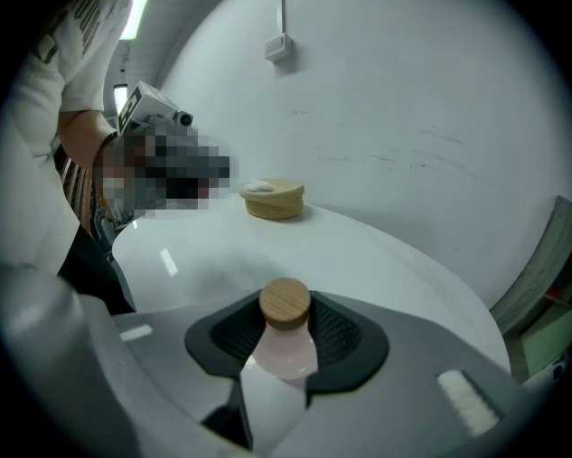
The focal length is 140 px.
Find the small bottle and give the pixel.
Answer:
(287, 345)

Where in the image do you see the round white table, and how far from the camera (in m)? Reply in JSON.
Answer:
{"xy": [358, 258], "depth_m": 0.252}

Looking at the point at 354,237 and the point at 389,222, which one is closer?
the point at 354,237

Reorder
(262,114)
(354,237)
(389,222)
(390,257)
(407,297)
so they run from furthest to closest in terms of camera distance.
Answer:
(262,114)
(389,222)
(354,237)
(390,257)
(407,297)

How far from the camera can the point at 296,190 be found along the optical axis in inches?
13.78

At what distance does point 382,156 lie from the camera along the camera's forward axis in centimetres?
29.7

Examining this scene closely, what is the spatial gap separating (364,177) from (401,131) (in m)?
0.165

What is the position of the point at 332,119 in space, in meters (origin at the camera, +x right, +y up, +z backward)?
(0.136, 0.324, -0.326)

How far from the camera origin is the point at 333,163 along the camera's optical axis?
38.6 cm

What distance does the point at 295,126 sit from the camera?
1.298 ft

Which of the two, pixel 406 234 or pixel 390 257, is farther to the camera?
pixel 406 234

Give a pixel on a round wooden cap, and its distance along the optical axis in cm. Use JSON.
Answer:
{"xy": [285, 303], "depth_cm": 8.4}

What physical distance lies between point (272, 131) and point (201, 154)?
0.458m

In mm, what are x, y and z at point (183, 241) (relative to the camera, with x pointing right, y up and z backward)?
(-273, -35, -316)

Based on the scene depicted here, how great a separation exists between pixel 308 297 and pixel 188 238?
371mm

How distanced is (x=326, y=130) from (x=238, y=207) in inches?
15.86

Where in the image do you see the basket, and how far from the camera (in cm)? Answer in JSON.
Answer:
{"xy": [273, 198], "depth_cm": 34.8}

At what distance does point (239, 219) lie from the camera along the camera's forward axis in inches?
16.04

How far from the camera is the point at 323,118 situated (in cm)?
33.7

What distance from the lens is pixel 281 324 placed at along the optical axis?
0.082 meters

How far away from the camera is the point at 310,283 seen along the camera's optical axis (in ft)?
0.696
